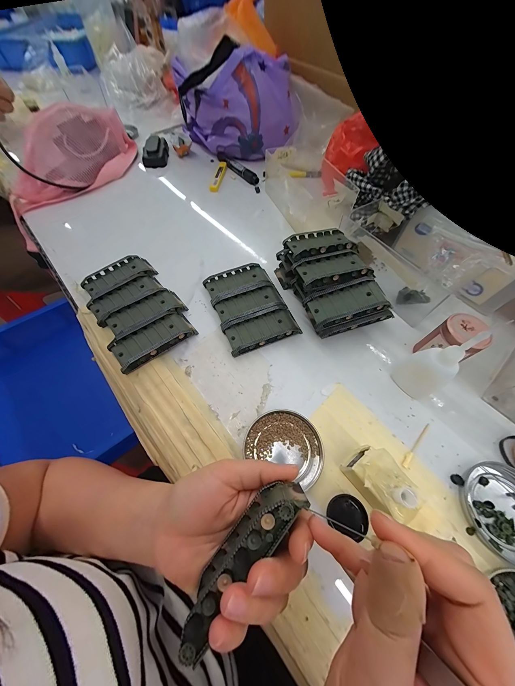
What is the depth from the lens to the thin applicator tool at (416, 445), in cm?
25.0
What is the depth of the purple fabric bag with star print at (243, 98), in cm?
49.4
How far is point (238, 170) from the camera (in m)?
0.512
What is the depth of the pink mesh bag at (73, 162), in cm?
46.5
